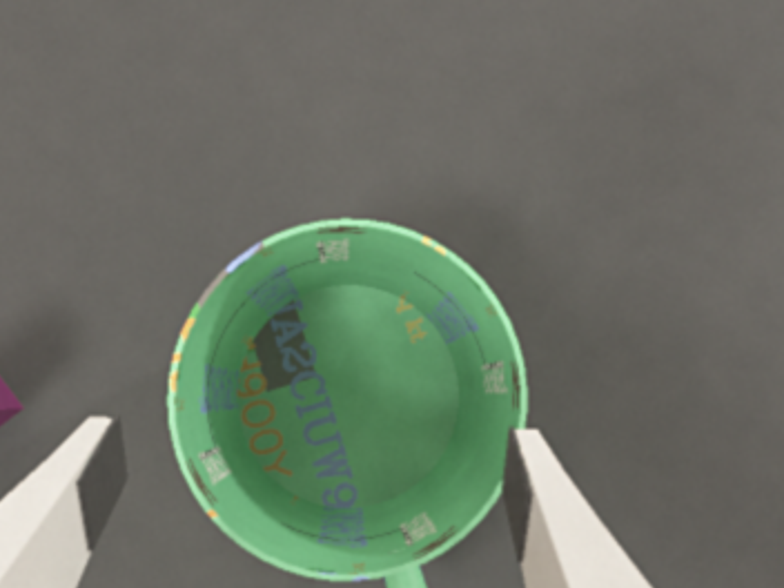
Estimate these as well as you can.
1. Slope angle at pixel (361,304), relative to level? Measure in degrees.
0
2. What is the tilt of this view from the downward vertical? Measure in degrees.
8
